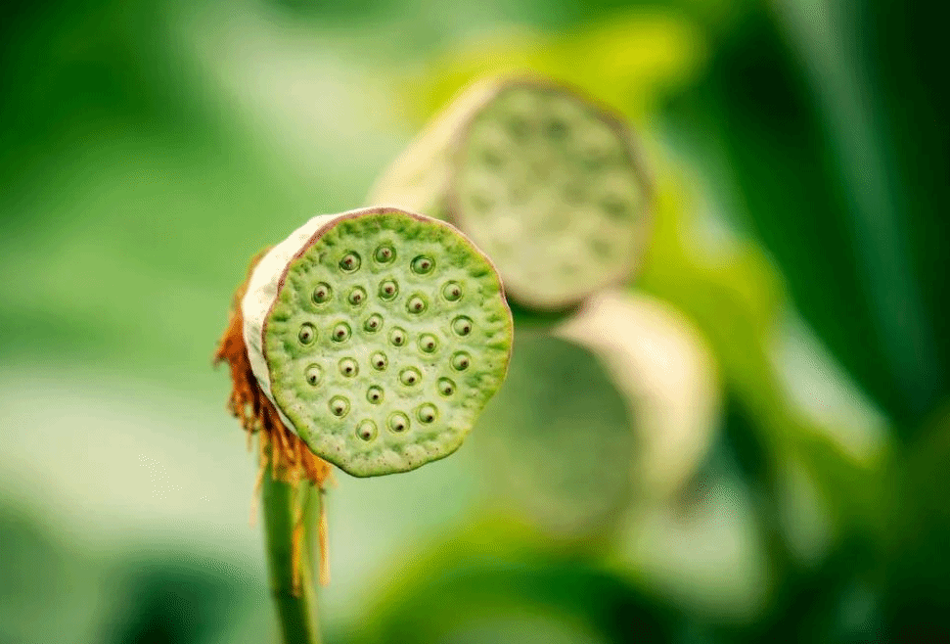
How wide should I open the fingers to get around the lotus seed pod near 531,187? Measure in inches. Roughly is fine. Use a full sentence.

The lotus seed pod near 531,187 has a width of 4 inches.

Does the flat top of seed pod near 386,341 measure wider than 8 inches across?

no

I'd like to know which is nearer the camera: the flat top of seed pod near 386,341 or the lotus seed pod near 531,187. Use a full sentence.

The flat top of seed pod near 386,341 and the lotus seed pod near 531,187 differ in depth, and the closer of them is the flat top of seed pod.

